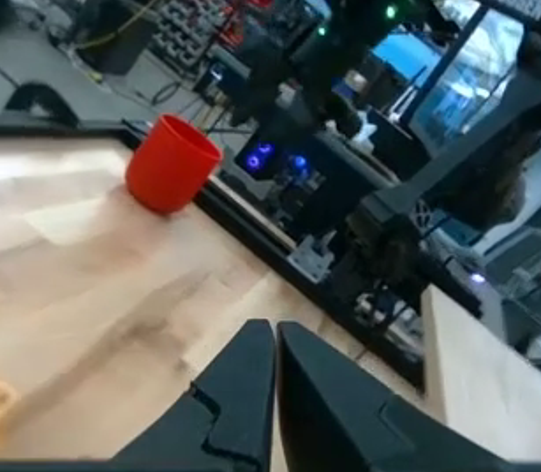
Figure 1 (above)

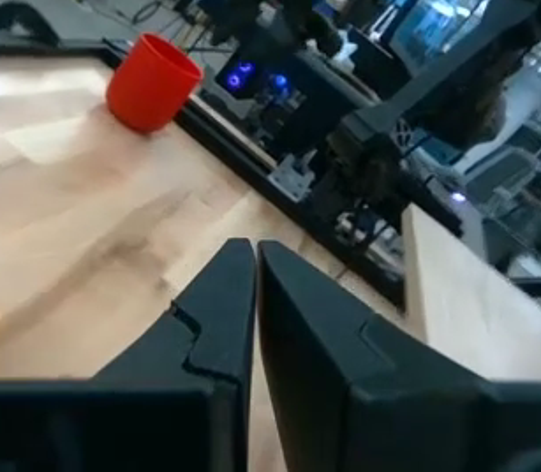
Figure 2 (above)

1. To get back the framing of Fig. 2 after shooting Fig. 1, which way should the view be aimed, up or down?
down
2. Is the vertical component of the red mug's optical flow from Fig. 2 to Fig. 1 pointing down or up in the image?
down
